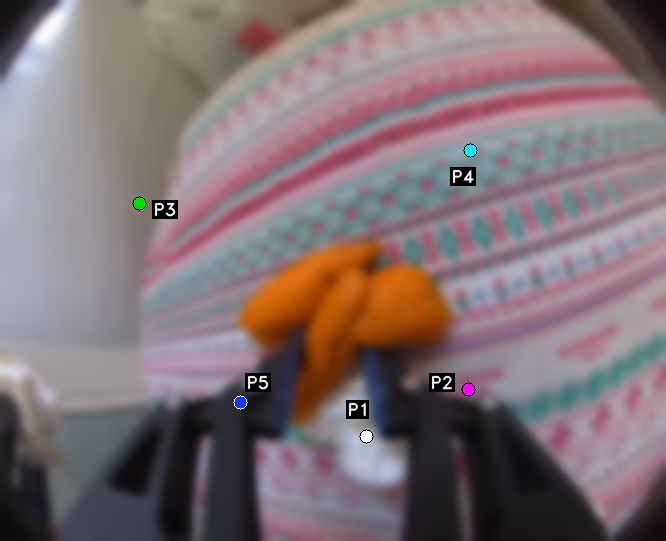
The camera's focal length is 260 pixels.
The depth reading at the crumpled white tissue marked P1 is 9 centimeters.
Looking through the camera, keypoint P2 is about 10 centimeters away.
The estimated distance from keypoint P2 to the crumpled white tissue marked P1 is 5 centimeters.
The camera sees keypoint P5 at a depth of 7 centimeters.
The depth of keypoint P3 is 37 centimeters.
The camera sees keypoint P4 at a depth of 11 centimeters.
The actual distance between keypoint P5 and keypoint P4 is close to 15 centimeters.
